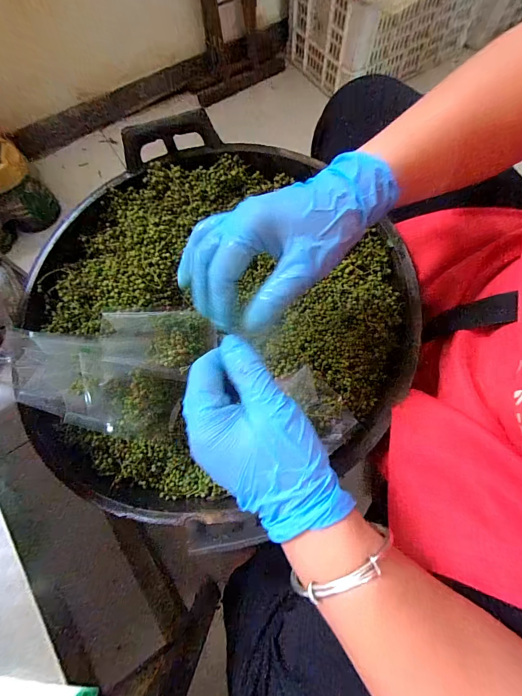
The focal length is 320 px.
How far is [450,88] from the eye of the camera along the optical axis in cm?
23.9

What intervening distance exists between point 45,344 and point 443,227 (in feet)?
1.508

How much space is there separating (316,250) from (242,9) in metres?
1.175

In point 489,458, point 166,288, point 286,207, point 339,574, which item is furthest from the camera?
point 166,288

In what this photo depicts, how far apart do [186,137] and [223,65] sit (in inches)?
34.61

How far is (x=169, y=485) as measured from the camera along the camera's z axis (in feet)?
1.272

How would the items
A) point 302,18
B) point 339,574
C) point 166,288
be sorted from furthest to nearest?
1. point 302,18
2. point 166,288
3. point 339,574

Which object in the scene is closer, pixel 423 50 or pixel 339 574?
pixel 339 574

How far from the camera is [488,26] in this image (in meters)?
1.003

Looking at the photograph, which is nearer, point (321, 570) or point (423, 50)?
point (321, 570)

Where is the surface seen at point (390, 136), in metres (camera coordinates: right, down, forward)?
(0.099, -0.162, 0.242)

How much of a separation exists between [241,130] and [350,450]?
1.155 metres

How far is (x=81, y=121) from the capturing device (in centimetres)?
93.1

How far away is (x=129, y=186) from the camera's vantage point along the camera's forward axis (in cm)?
42.8

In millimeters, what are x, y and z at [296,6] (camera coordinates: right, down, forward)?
(103, -993, 920)

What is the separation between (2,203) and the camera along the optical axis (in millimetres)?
759

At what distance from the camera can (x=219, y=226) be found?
23.8cm

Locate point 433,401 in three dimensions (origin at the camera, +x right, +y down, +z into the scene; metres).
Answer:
(0.170, 0.053, 0.315)

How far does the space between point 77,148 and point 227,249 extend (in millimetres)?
1055

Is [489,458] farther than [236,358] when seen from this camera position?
Yes

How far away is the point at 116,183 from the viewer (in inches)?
16.72

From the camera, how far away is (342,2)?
0.811m

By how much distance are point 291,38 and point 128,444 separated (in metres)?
1.289
